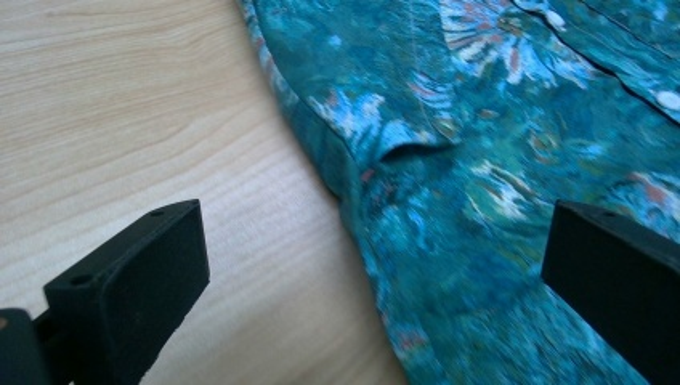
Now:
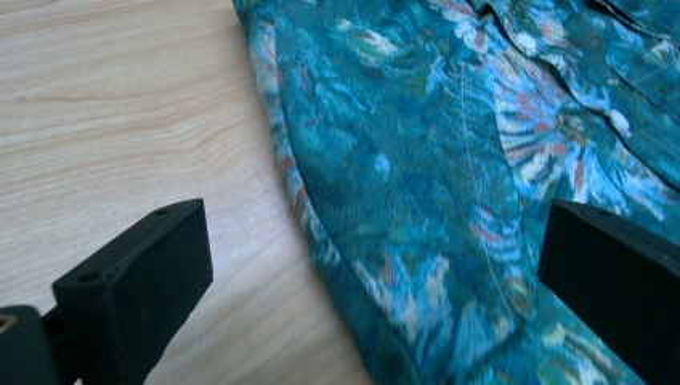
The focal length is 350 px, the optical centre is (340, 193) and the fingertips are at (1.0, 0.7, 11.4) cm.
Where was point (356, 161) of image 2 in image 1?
[313, 38]
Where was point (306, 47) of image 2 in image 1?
out of view
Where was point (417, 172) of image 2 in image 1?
[363, 45]
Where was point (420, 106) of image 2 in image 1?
[373, 9]
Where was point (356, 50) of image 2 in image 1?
out of view
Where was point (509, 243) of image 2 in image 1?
[441, 96]
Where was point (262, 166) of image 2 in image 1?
[241, 56]
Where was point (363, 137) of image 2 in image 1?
[320, 25]
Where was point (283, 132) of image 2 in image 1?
[254, 21]
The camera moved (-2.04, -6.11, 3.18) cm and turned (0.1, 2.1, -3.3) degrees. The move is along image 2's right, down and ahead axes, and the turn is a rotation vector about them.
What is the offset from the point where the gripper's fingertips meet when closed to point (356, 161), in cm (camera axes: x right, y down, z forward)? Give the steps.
In image 1: (313, 38)
Lens distortion: small
Without the rotation = (313, 38) rotated by (-0.1, -2.1, 3.3) degrees = (309, 37)
Shift in y = 37 - 161 = -124 px
Pixels from centre = 37 - 193 = -156 px
Depth = (focal length * move down - pixels from centre * move ahead) / shift = (350 * (-6.11) - (-156) * 3.18) / (-124) = (-2138.5 - (-496.08)) / (-124) = -1642.42 / (-124) = 13.2 cm
Right of the camera = (x - centre x) * depth / focal length = (356 - 340) * 13.2 / 350 = 0.6 cm
Down from the camera = (y - centre y) * depth / focal length = (161 - 193) * 13.2 / 350 = -1.2 cm
From the fingertips = (right, down, depth) - fingertips = (0.6, -1.2, 13.2) - (1.0, 0.7, 11.4) = (-0.4, -1.9, 1.8) cm
Would closing now pinch that exact spot? no
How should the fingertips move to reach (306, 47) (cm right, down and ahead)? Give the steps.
In image 1: out of view, so can't triangulate
Depth ~ 14.8 cm
Right of the camera = (x - centre x) * depth / focal length = (306 - 340) * 14.8 / 350 = -1.4 cm
Down from the camera = (y - centre y) * depth / focal length = (47 - 193) * 14.8 / 350 = -6.2 cm
From the fingertips = (right, down, depth) - fingertips = (-1.4, -6.2, 14.8) - (1.0, 0.7, 11.4) = (-2.4, -6.9, 3.4) cm
Would closing now pinch that exact spot? no
